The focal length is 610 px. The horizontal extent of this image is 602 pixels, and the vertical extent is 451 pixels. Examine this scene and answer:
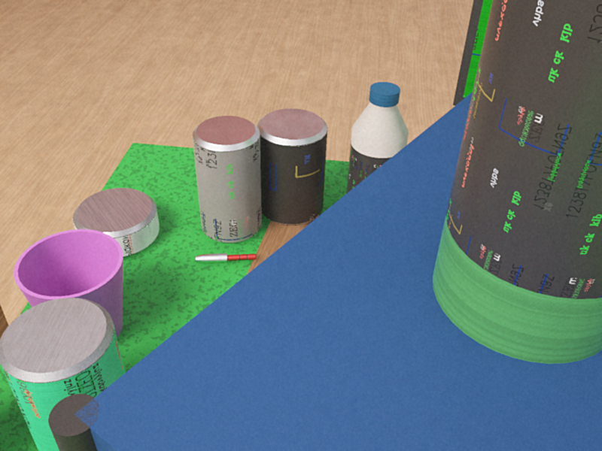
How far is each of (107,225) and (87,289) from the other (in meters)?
0.079

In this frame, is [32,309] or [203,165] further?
[203,165]

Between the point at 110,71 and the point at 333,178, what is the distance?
1.897 m

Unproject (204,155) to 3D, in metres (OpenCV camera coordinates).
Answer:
(-0.093, -0.067, 0.588)

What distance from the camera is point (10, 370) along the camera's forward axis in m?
0.388

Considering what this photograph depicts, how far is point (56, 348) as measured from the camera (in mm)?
400

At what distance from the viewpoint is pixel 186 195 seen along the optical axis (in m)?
0.721

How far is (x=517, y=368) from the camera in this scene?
0.264 meters

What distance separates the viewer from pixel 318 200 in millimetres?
673

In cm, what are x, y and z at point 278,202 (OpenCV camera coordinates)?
(-2.4, -2.5, 65.8)

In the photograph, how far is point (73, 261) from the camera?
55.0 cm

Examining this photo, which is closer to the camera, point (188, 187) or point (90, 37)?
point (188, 187)

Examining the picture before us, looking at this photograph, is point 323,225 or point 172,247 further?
point 172,247

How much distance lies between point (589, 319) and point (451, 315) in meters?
0.058

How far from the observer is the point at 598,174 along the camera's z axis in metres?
0.206

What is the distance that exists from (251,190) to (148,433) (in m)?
0.402

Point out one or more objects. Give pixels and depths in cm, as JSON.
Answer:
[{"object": "can", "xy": [59, 358], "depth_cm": 39.3}, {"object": "cup", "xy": [74, 270], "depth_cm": 55.4}]

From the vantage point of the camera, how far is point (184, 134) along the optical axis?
80.03 inches
